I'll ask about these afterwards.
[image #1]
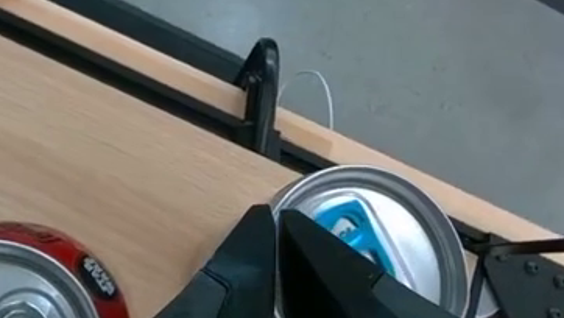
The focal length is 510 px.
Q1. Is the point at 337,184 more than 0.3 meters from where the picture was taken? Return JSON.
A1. {"value": false}

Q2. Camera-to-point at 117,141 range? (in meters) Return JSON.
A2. {"value_m": 0.240}

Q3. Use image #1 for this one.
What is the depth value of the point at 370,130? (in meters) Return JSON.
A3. {"value_m": 1.242}

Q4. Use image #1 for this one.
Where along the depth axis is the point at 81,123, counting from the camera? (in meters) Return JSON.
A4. {"value_m": 0.236}

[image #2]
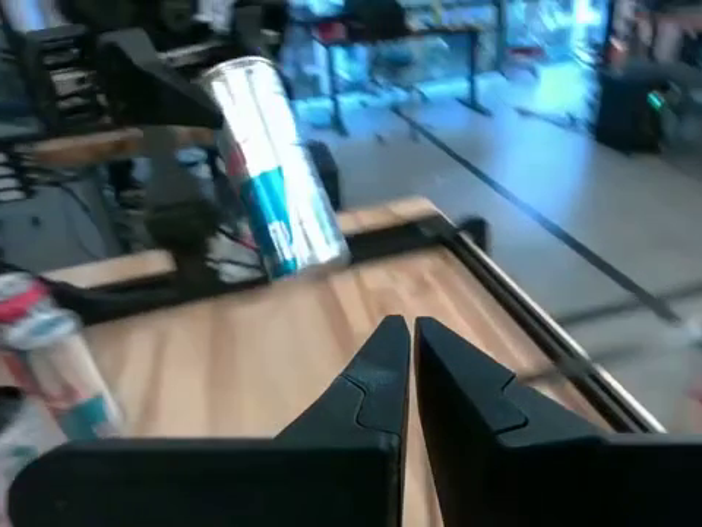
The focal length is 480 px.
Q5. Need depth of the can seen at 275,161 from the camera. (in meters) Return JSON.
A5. {"value_m": 0.279}

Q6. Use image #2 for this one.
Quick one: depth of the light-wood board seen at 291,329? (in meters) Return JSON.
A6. {"value_m": 0.595}

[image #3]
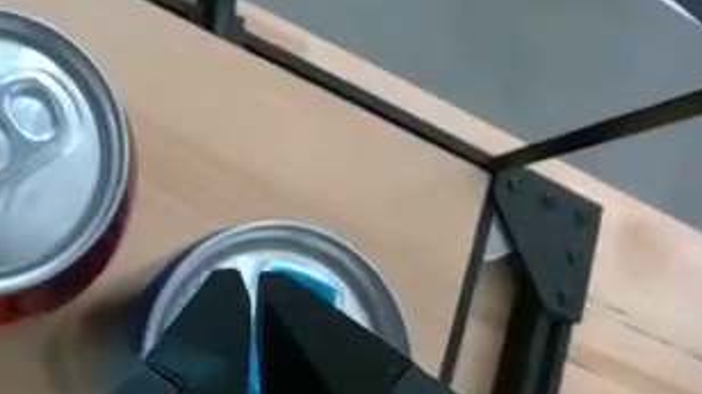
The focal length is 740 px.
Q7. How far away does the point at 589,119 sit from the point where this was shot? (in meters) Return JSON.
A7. {"value_m": 1.585}

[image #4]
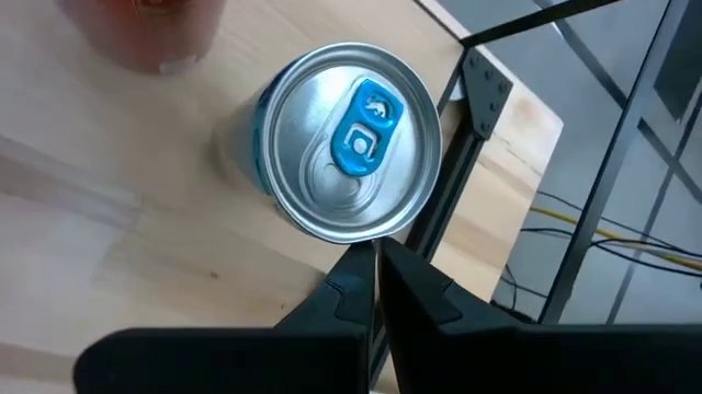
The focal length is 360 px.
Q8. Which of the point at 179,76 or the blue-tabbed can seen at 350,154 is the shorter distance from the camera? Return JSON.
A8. {"value": "blue-tabbed can seen at 350,154"}

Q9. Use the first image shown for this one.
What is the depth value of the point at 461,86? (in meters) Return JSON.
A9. {"value_m": 1.346}

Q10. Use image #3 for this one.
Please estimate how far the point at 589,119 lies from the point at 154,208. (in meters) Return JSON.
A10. {"value_m": 1.435}

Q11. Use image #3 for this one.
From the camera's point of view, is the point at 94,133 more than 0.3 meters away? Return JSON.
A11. {"value": false}

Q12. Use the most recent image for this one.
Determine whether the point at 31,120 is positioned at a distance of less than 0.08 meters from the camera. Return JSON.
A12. {"value": false}

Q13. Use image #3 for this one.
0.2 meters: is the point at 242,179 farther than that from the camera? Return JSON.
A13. {"value": true}

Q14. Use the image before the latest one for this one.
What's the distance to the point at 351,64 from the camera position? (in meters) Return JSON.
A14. {"value_m": 0.363}

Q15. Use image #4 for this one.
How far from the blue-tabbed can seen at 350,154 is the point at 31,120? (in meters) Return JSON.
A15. {"value_m": 0.165}

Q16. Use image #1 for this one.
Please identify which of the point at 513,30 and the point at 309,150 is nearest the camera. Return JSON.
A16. {"value": "point at 309,150"}

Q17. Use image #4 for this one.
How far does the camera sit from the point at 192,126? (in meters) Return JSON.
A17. {"value_m": 0.199}

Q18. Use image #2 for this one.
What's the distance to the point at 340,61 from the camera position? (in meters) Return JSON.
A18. {"value_m": 4.487}

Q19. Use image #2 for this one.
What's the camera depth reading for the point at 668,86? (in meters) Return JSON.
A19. {"value_m": 2.887}

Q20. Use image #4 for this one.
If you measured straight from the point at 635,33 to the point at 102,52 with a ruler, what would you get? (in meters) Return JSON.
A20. {"value_m": 2.438}

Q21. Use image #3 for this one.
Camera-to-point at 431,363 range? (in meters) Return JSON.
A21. {"value_m": 0.305}

